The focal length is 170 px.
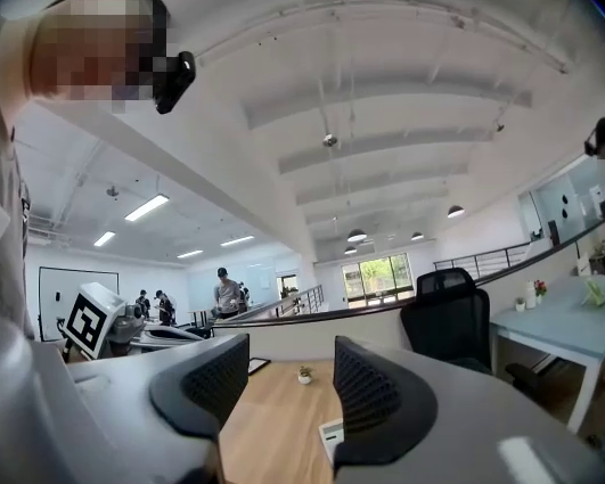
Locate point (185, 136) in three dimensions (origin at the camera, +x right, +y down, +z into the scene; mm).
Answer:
(-909, -859, 1083)

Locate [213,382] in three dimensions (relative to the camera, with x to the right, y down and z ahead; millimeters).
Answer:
(-39, 63, 57)

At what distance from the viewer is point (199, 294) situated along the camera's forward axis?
219.43 inches

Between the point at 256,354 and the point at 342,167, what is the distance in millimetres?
4120

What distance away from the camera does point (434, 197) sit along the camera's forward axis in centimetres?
517.4

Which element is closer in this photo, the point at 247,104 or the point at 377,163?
the point at 247,104

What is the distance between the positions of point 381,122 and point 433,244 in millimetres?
5061

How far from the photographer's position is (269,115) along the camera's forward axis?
225.1cm

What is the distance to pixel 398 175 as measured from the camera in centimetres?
449.7

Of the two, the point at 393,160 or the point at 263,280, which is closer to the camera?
the point at 393,160

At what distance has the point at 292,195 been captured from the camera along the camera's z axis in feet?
15.070

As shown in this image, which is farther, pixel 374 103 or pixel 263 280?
pixel 263 280

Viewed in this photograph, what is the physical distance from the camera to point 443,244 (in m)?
5.551

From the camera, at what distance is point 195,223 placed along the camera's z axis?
483.2cm

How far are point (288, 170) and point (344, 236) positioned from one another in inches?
145.77

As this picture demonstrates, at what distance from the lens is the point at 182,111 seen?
105.3 centimetres

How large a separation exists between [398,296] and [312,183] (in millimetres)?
4756
